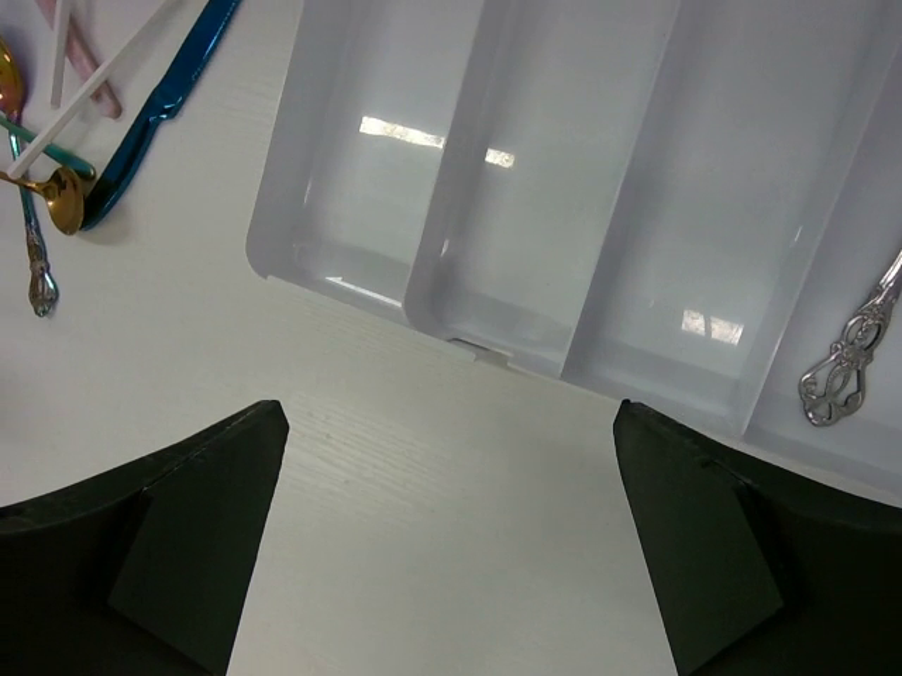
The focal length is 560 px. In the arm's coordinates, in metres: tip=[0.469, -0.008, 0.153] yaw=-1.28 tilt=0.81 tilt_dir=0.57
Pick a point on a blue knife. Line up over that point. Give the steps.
Blue knife: pixel (164, 104)
Where the gripper would land: (527, 352)
Error right in the picture ~ -0.224 m
Error up in the picture ~ 0.147 m
Picture right, in the arm's axes = (cos(yaw), sin(yaw)) = (cos(-1.28), sin(-1.28)) = (0.287, -0.958)
Picture up, in the arm's axes = (-sin(yaw), cos(yaw)) = (0.958, 0.287)
Move = error right * picture right + error up * picture up = -0.224 * (0.287, -0.958) + 0.147 * (0.958, 0.287) = (0.077, 0.257) m
Target = tip + move = (0.469, -0.008) + (0.077, 0.257) = (0.546, 0.249) m
Length of the move = sqrt(0.077**2 + 0.257**2) = 0.268 m
Lined up before moving (within 0.02 m)? 0.268 >= 0.02, so no
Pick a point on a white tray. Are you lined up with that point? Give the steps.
White tray: pixel (594, 190)
Where the gripper would land: (527, 352)
Error right in the picture ~ 0.032 m
Error up in the picture ~ 0.080 m
Picture right, in the arm's axes = (cos(yaw), sin(yaw)) = (cos(-1.28), sin(-1.28)) = (0.287, -0.958)
Picture up, in the arm's axes = (-sin(yaw), cos(yaw)) = (0.958, 0.287)
Move = error right * picture right + error up * picture up = 0.032 * (0.287, -0.958) + 0.080 * (0.958, 0.287) = (0.086, -0.008) m
Target = tip + move = (0.469, -0.008) + (0.086, -0.008) = (0.555, -0.016) m
Length of the move = sqrt(0.086**2 + (-0.008)**2) = 0.086 m
Lined up (within 0.02 m)? 0.086 >= 0.02, so no
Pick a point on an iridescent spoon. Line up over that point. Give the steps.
Iridescent spoon: pixel (42, 289)
Where the gripper would land: (527, 352)
Error right in the picture ~ -0.342 m
Error up in the picture ~ 0.036 m
Picture right, in the arm's axes = (cos(yaw), sin(yaw)) = (cos(-1.28), sin(-1.28)) = (0.287, -0.958)
Picture up, in the arm's axes = (-sin(yaw), cos(yaw)) = (0.958, 0.287)
Move = error right * picture right + error up * picture up = -0.342 * (0.287, -0.958) + 0.036 * (0.958, 0.287) = (-0.064, 0.338) m
Target = tip + move = (0.469, -0.008) + (-0.064, 0.338) = (0.405, 0.330) m
Length of the move = sqrt((-0.064)**2 + 0.338**2) = 0.344 m
Lined up before moving (within 0.02 m)? 0.344 >= 0.02, so no
